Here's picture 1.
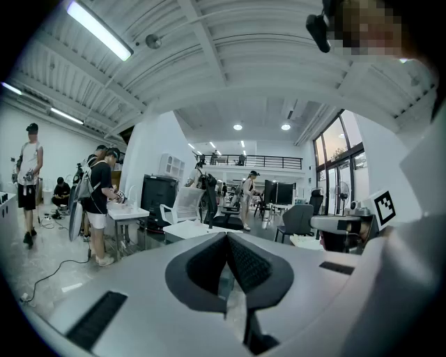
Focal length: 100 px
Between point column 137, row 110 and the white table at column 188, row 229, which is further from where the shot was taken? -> point column 137, row 110
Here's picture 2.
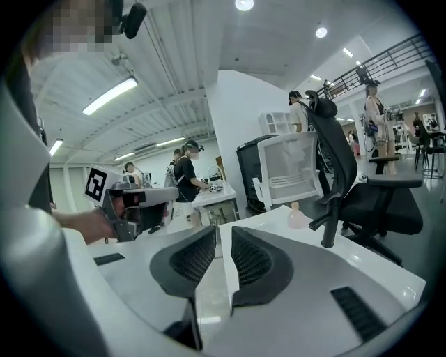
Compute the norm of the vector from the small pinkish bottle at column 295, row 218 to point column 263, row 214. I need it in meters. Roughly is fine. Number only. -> 0.2
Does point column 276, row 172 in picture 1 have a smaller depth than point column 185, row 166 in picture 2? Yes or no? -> No.
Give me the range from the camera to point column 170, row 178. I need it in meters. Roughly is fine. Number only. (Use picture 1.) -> 1.8
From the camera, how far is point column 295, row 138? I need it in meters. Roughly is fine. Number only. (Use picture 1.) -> 5.7
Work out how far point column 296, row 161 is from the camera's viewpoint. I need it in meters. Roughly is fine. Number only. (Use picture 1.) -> 5.8
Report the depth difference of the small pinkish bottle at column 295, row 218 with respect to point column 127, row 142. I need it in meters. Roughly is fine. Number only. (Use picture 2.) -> -2.9
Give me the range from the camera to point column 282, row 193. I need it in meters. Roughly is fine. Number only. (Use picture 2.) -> 0.7
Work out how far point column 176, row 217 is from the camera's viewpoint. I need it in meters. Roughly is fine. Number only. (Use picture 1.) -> 1.3
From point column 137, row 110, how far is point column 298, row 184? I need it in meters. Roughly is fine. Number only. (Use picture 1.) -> 7.8
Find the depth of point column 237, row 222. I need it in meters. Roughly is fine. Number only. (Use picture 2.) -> 0.6
